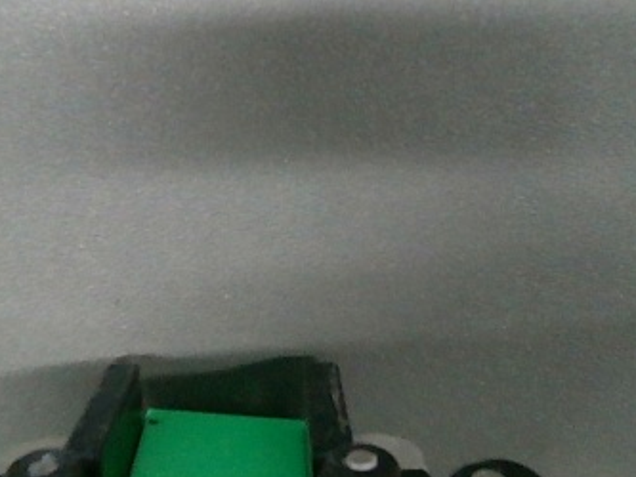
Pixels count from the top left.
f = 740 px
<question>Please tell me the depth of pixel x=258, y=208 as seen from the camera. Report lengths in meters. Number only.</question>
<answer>0.148</answer>
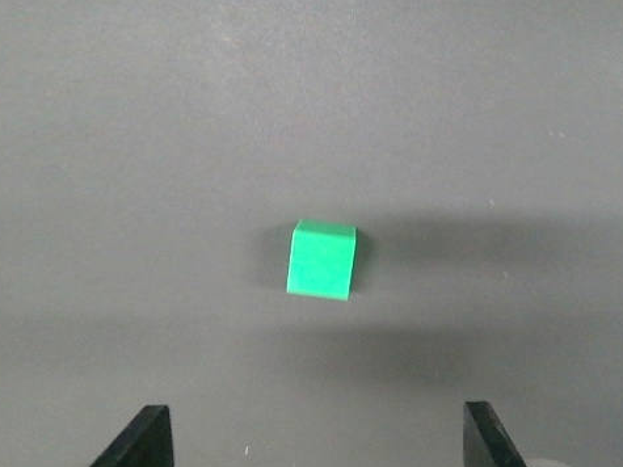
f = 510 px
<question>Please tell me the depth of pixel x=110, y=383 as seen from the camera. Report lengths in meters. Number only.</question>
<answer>0.350</answer>
